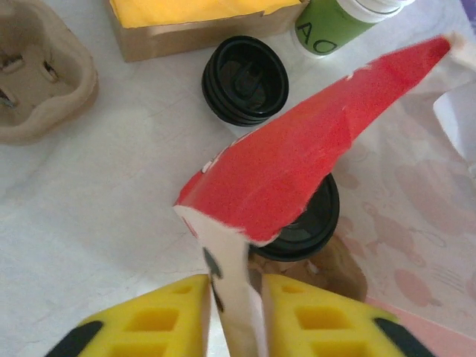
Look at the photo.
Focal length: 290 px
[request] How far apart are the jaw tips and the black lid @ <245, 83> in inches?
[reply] 10.3
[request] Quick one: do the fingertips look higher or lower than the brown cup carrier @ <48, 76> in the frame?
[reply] lower
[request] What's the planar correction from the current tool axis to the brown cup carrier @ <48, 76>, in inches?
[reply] left 6.6, up 1.6
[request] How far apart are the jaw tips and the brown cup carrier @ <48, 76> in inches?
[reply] 10.7
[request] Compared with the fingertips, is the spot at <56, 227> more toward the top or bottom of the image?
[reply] top
